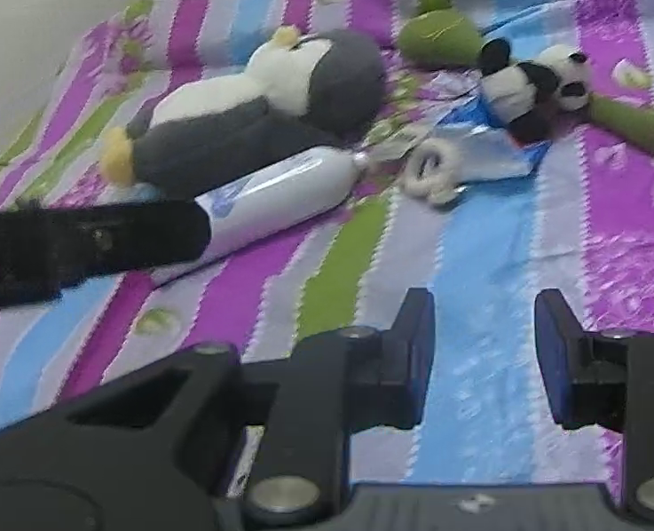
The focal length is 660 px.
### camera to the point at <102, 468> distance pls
about 0.072 meters

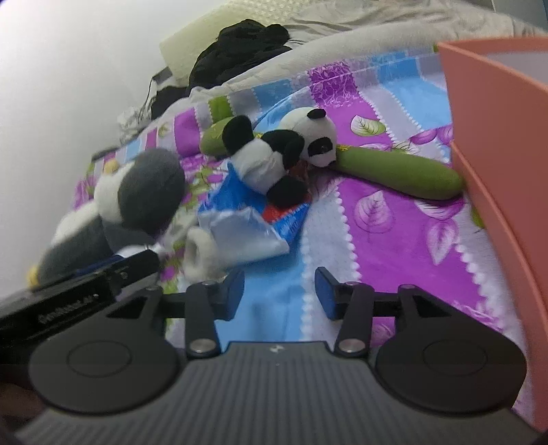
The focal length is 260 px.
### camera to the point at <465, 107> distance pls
about 0.124 meters

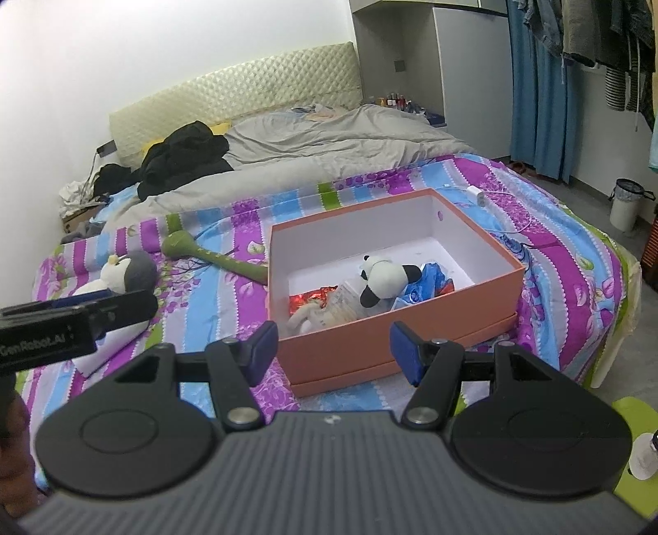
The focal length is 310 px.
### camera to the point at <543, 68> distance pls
about 1.445 meters

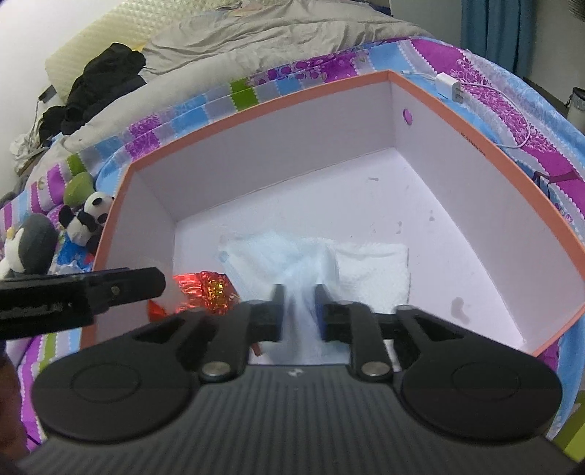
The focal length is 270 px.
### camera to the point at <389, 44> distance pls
about 0.473 meters

